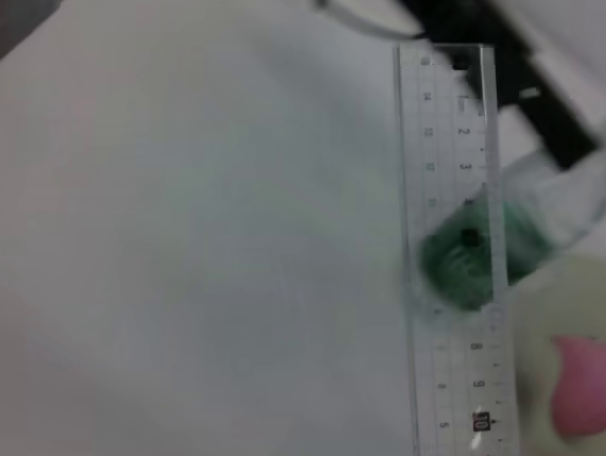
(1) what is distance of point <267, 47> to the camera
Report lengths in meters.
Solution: 0.464 meters
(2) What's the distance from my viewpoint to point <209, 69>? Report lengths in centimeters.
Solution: 42.2 centimeters
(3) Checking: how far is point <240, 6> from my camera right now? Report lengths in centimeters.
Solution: 46.9 centimeters
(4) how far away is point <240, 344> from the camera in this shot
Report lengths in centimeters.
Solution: 33.3 centimeters
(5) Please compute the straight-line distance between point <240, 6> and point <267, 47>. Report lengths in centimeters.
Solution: 3.7 centimeters
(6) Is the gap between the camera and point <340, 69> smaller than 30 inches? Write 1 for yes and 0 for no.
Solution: 1
